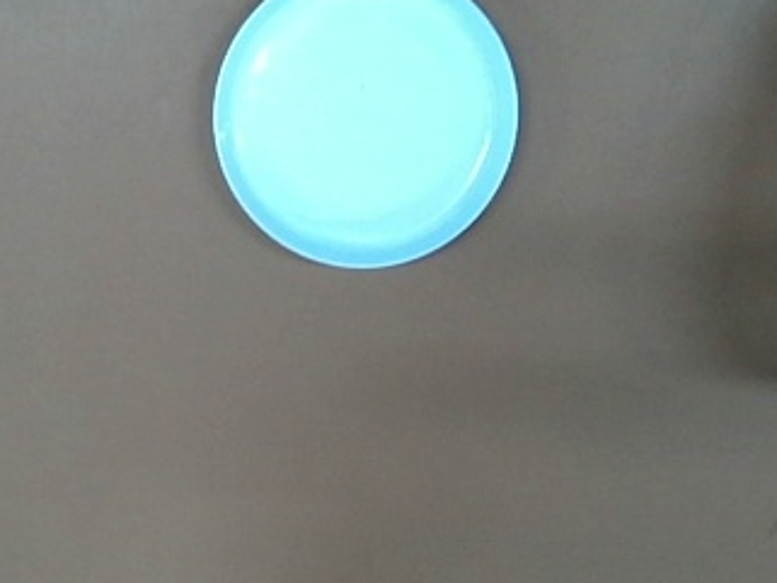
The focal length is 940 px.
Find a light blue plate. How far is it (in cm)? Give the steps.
Location: (369, 83)
Opposite edges: (214, 114), (516, 114)
Span in the image = 516 - 214 = 302 px
Real span ≈ 18.5 cm
Distance = focal length × real span / span in the image = 940 × 18.5 / 302 = 57.6 cm
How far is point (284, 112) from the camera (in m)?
0.59
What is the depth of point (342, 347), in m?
0.62
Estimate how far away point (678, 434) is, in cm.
62.5
